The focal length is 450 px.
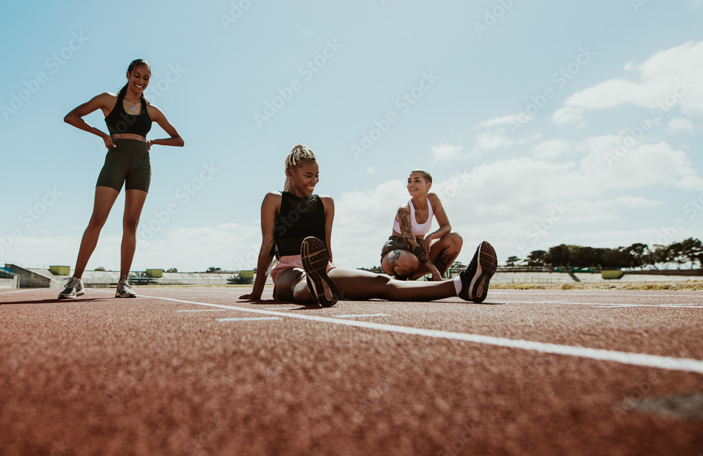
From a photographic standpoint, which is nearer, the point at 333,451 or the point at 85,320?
the point at 333,451

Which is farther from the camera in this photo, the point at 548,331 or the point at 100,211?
the point at 100,211

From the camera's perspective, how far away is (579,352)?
1.21 meters

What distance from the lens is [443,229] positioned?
5682mm

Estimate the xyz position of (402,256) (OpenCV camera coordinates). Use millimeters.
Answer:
(603, 336, 5396)

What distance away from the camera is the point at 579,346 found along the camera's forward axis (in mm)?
1311

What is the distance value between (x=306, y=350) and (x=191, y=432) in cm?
59

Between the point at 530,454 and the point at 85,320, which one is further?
the point at 85,320

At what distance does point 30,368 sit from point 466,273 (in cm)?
265

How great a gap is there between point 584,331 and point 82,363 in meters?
1.60

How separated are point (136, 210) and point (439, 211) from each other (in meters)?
3.62

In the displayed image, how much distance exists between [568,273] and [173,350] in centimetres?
4858

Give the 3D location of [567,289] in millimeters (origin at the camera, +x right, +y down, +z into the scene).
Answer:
(3602, 1022, 7662)

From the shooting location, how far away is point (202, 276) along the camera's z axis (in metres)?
56.4

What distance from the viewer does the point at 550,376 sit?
97 cm

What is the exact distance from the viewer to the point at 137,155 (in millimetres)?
4620

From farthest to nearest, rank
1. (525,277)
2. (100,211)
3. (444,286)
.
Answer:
(525,277) → (100,211) → (444,286)

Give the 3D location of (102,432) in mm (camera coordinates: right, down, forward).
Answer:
(-414, 340, 746)

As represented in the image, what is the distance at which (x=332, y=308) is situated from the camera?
2.82 m

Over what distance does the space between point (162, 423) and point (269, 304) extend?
288 cm

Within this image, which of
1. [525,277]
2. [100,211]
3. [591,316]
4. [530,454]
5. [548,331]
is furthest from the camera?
[525,277]

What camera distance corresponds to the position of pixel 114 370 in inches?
43.8

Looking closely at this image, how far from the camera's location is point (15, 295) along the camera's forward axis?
560 cm
